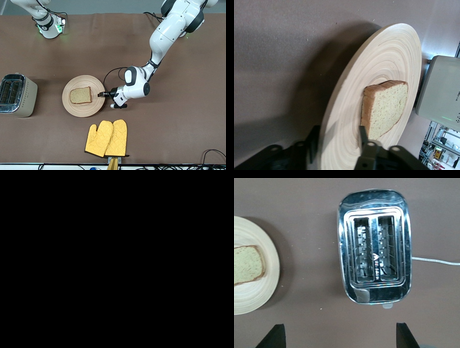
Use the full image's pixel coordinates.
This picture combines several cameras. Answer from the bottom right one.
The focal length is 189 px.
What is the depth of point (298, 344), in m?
0.632
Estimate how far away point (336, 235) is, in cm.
58.4
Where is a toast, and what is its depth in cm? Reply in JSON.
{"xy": [239, 266], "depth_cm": 57.8}
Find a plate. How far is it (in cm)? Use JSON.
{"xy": [240, 296], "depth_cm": 59.2}
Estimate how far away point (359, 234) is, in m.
0.496
